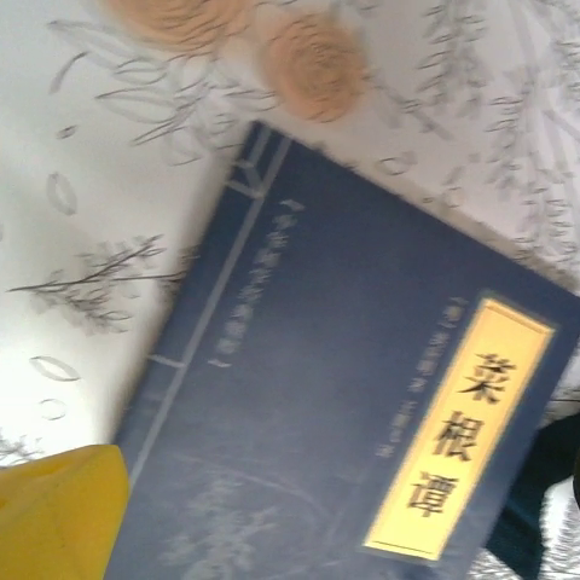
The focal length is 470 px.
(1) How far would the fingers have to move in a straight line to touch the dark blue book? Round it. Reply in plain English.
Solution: The gap from the gripper tips to the dark blue book is around 5 cm.
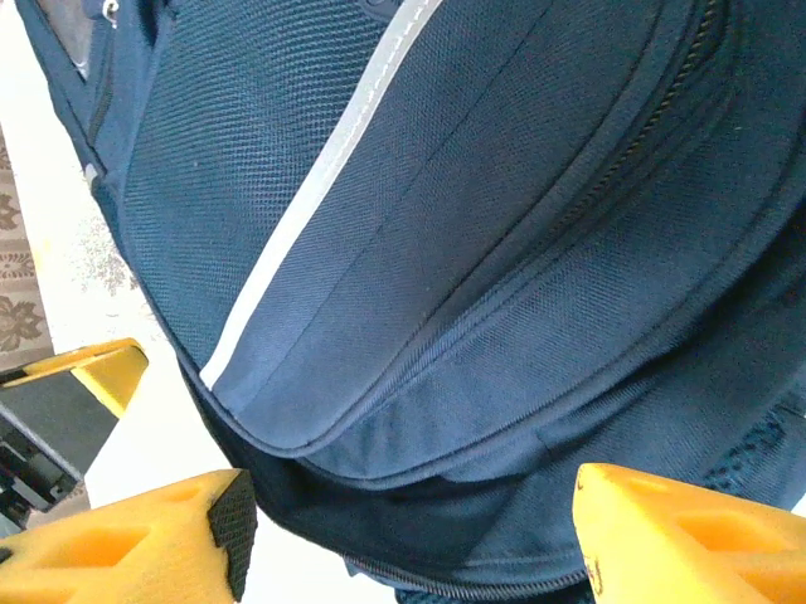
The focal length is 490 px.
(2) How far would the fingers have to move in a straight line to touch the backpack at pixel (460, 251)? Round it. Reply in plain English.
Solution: The gap from the gripper tips to the backpack is around 7 cm.
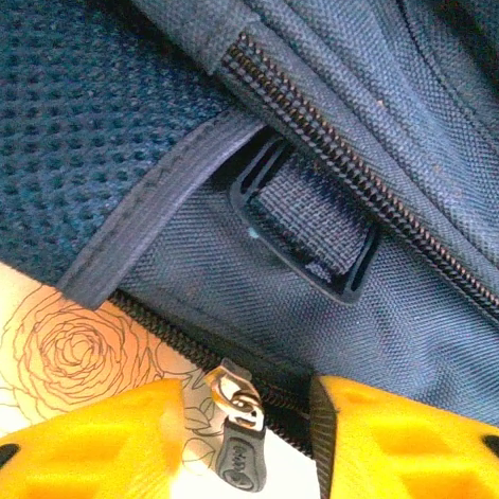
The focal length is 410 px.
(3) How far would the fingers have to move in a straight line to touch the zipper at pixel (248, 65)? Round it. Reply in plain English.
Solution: The gap from the gripper tips to the zipper at pixel (248, 65) is around 7 cm.
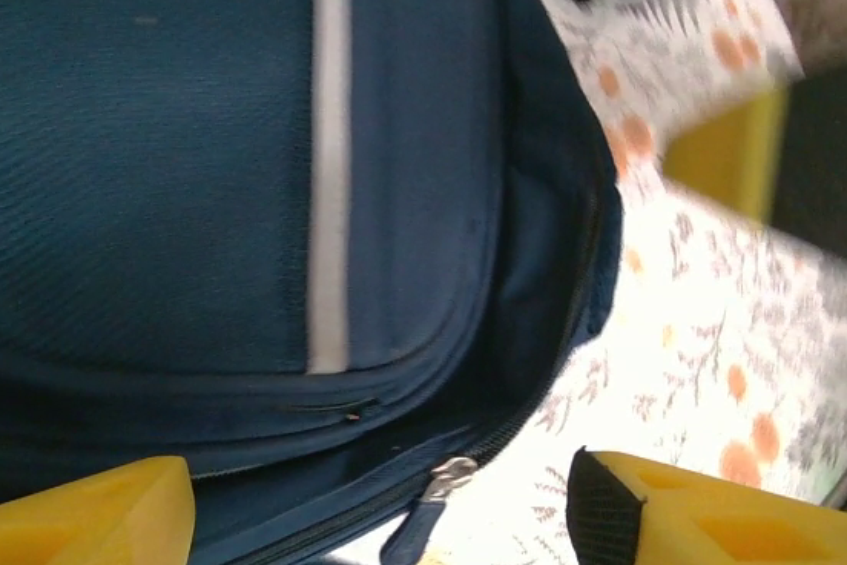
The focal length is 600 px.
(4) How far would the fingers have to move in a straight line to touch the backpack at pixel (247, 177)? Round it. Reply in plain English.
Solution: The gap from the gripper tips to the backpack is around 9 cm.
